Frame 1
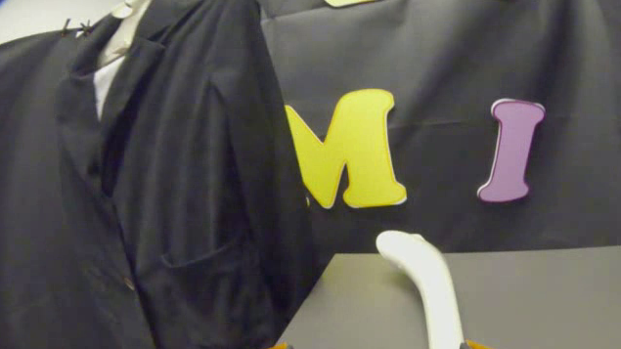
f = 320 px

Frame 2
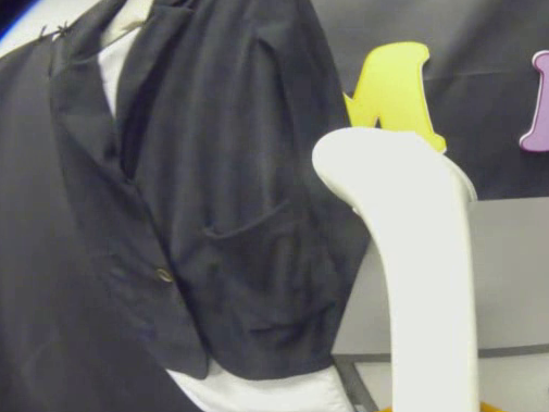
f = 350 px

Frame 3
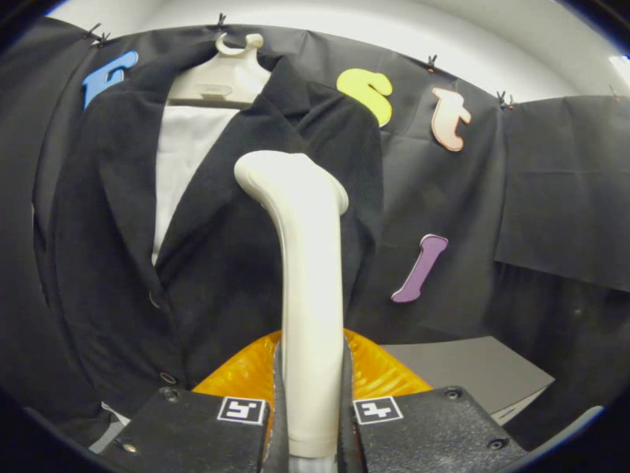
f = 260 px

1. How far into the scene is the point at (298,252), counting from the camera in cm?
12.9
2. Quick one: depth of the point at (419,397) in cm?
6.3
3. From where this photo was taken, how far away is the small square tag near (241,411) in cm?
5.9
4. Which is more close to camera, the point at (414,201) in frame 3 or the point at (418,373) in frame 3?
point at (418,373) in frame 3
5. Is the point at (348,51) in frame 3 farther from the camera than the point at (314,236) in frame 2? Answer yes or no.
Yes
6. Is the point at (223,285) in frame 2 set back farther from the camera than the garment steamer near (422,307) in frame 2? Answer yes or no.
Yes
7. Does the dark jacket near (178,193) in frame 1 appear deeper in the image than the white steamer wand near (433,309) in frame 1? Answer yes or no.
Yes
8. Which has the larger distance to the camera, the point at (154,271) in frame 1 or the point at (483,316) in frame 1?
point at (154,271) in frame 1
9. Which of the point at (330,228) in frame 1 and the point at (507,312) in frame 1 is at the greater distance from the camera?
point at (330,228) in frame 1
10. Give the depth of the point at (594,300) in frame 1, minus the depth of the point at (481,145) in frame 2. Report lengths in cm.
-48.7
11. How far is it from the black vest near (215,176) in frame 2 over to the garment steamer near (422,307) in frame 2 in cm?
30.3
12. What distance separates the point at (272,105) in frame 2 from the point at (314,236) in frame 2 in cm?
17.0
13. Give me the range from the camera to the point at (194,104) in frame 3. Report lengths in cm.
22.0
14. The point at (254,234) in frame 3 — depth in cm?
21.9
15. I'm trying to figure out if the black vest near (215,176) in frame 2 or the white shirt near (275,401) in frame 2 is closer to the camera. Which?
black vest
